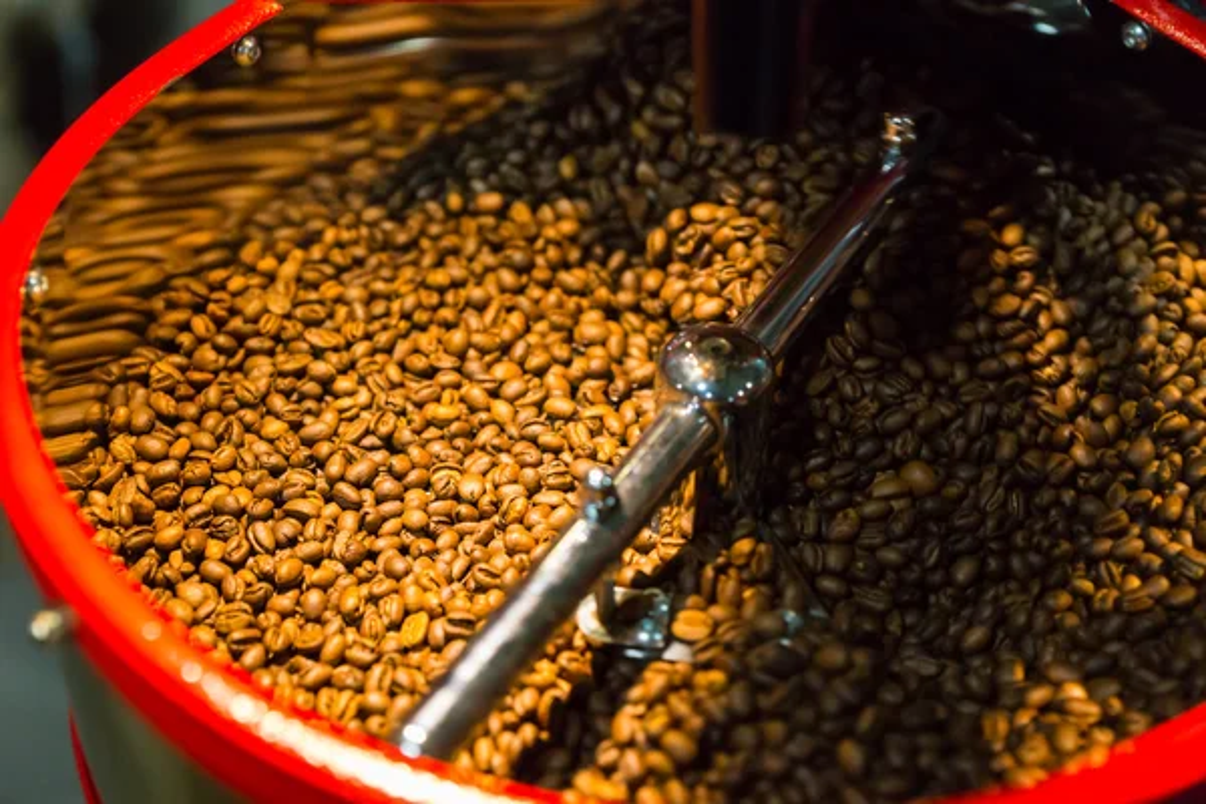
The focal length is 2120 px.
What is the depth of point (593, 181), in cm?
92.0
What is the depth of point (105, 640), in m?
0.647
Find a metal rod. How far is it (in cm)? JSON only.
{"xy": [646, 473], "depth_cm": 71.6}
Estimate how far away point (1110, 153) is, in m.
0.857
